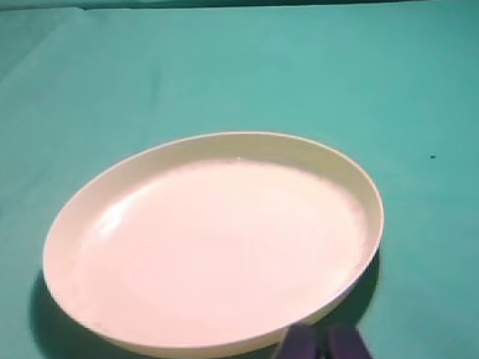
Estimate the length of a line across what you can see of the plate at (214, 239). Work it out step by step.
Actual size ≈ 17.9 cm
Edge pixels: (45, 279), (384, 212)
Size in the image = √((384 − 45)² + (279 − 212)²) = 346 px
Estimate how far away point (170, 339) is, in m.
0.289
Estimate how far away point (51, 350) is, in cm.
29.2
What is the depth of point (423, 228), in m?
0.358
